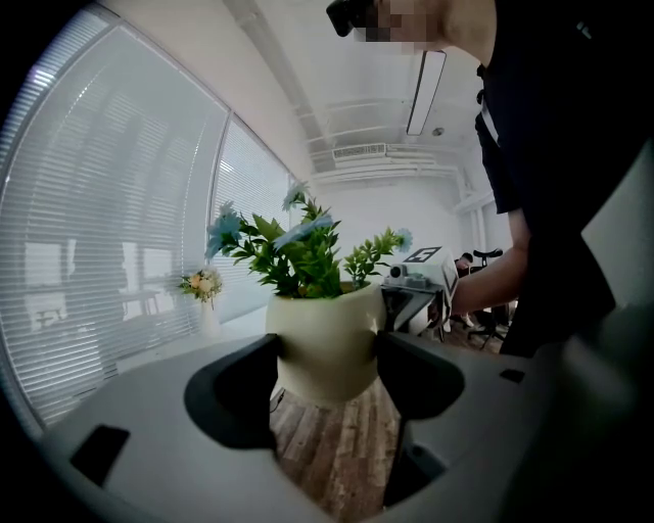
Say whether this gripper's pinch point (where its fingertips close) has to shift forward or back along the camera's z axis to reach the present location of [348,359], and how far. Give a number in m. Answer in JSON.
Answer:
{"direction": "back", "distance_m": 0.024}

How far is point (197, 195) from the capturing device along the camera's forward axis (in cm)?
71.7

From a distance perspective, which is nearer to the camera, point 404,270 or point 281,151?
point 404,270

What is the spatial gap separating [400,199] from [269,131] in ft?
8.79

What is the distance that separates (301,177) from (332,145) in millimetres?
1184

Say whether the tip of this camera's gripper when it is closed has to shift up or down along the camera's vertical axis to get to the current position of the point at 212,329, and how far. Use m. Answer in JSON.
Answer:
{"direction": "down", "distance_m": 0.283}

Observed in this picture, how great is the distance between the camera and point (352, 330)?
0.08m

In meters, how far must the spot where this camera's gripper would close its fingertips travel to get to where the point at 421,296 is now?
0.12

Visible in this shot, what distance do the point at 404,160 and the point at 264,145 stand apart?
2524mm

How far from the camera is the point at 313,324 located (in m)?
0.08

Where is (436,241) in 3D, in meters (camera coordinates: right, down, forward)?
(2.190, -0.395, 2.706)

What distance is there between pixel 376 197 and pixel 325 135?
1.60m

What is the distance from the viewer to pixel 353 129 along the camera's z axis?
7.601ft

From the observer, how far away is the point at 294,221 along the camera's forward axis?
2.08 metres

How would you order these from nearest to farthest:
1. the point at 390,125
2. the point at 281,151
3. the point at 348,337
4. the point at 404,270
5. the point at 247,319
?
the point at 348,337, the point at 404,270, the point at 247,319, the point at 281,151, the point at 390,125

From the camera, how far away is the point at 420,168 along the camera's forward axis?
8.032 feet

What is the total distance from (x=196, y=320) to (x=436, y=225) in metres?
3.75

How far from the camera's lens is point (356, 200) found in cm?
315.9

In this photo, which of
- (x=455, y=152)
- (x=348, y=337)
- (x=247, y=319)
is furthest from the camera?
(x=455, y=152)

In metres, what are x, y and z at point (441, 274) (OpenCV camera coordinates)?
(0.154, 0.018, 0.180)

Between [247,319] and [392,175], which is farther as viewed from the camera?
[392,175]

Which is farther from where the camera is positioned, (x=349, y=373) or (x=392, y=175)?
(x=392, y=175)

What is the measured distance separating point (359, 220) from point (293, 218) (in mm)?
1569

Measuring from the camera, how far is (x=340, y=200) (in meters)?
3.23

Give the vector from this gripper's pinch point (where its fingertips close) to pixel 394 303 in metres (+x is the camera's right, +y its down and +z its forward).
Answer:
(0.084, 0.005, 0.087)

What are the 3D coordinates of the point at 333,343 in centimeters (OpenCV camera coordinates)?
(0.3, 4.8, 8.3)

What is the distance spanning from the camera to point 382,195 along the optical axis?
3028mm
